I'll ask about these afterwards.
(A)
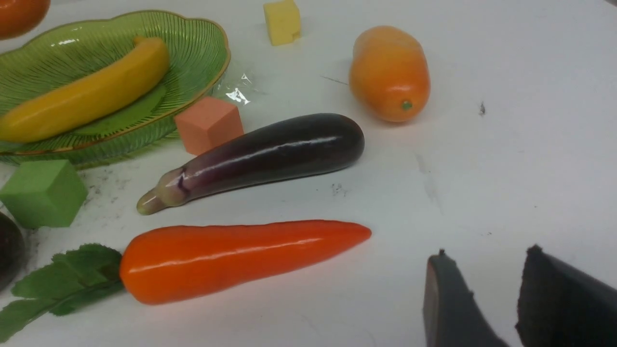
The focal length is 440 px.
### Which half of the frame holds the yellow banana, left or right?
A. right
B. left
B. left

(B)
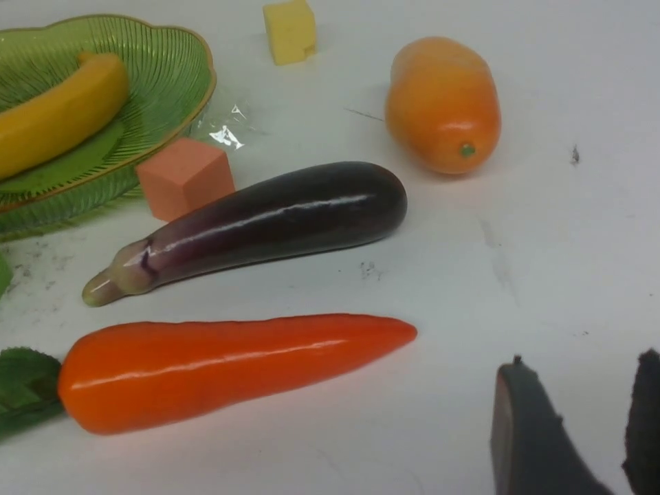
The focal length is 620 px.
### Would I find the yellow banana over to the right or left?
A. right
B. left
B. left

